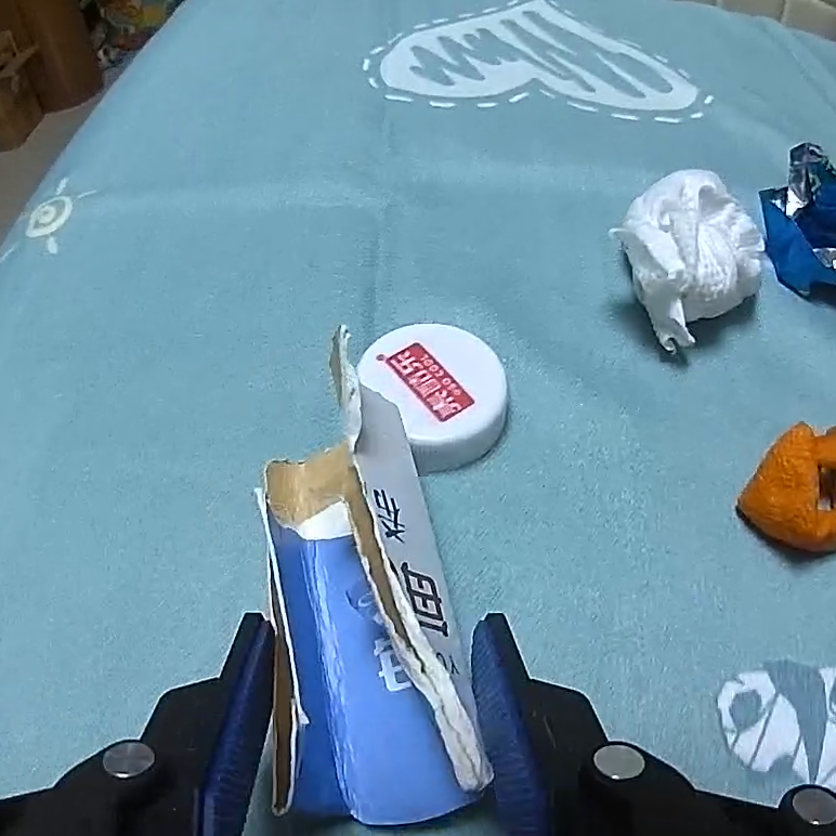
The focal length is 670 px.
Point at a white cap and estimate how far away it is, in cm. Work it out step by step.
Location: (444, 381)
Edge pixels: (401, 328), (484, 453)
Span in pixels = √((484 - 401)² + (453 - 328)²) = 150 px
Actual span ≈ 3.9 cm
Distance = focal length × actual span / span in pixels = 670 × 3.9 / 150 = 17.4 cm
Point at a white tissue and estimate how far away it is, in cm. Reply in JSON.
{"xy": [686, 235], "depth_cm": 16.2}
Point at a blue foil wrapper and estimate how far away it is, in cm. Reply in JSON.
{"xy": [823, 231], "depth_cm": 17.9}
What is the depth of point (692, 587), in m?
0.146
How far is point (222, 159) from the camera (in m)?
0.237
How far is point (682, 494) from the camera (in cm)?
15.8
